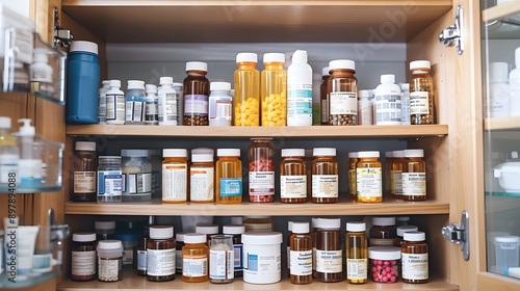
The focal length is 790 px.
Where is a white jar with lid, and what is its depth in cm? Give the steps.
Location: (262, 257)
Edge pixels: (261, 283), (262, 232)
Size in pixels = √((262 − 261)² + (283 − 232)²) = 51 px
Physical size ≈ 9.4 cm
Depth = focal length × physical size / size in pixels = 790 × 9.4 / 51 = 145.6 cm
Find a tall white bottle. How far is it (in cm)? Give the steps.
Location: (300, 90)
Edge pixels: (299, 125), (300, 50)
Size in pixels = √((300 − 299)² + (125 − 50)²) = 75 px
Physical size ≈ 13.9 cm
Depth = focal length × physical size / size in pixels = 790 × 13.9 / 75 = 146.4 cm
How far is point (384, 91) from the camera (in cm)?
149.4
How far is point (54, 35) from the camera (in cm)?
141.1
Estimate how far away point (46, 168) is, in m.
1.210
